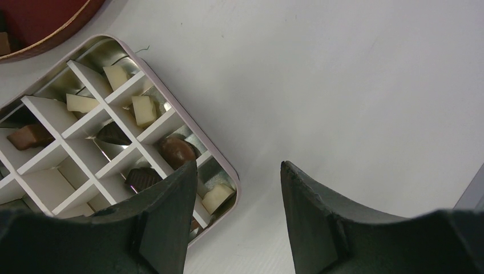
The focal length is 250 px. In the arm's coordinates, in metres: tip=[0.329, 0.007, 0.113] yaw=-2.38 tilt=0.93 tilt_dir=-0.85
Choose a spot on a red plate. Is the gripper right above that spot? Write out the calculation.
Red plate: pixel (44, 21)
Going straight down, the gripper lands at: (234, 158)
Gap right in the picture ≈ -0.191 m
Gap up in the picture ≈ 0.138 m
Picture right, in the arm's axes = (cos(yaw), sin(yaw)) = (cos(-2.38), sin(-2.38)) = (-0.724, -0.690)
Picture up, in the arm's axes = (-sin(yaw), cos(yaw)) = (0.690, -0.724)
Move = gap right × picture right + gap up × picture up = -0.191 × (-0.724, -0.690) + 0.138 × (0.690, -0.724) = (0.234, 0.032) m
Goal = tip + move = (0.329, 0.007) + (0.234, 0.032) = (0.563, 0.039) m
Distance to move = √(0.234² + 0.032²) = 0.236 m
Lined up (within 0.02 m)? 0.236 ≥ 0.02, so no
